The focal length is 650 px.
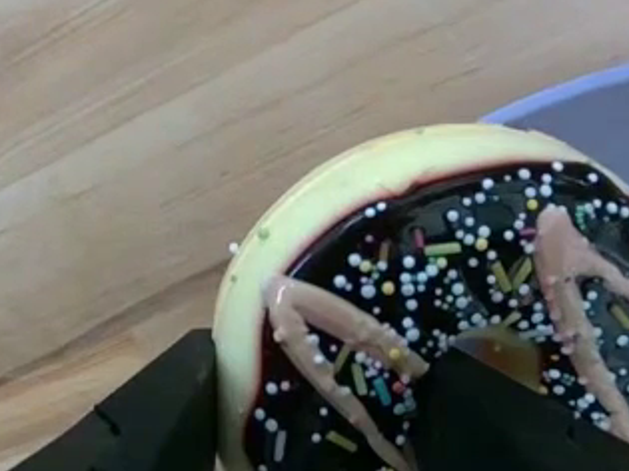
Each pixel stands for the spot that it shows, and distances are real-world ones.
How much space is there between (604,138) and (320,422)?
7.8 centimetres

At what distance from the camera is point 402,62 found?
0.466ft

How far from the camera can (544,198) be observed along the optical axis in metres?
0.09

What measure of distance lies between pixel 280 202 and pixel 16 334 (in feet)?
0.32

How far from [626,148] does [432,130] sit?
2.02 inches

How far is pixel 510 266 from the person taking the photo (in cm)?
9.1

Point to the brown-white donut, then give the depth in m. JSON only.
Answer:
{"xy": [466, 264], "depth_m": 0.089}

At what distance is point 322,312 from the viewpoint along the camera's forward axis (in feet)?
0.28

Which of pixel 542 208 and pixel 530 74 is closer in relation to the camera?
pixel 542 208

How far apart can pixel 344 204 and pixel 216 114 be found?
66 mm

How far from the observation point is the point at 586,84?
0.12m

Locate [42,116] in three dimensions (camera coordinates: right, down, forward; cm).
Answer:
(-6.5, -2.8, 14.9)

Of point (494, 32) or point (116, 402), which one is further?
point (494, 32)

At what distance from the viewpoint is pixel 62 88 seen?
0.15 meters

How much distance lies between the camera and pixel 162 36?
0.14m

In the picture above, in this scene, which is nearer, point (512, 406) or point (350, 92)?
point (512, 406)

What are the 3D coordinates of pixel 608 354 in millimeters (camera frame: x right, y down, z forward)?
(43, 18, 99)

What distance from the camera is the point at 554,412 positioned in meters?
0.08
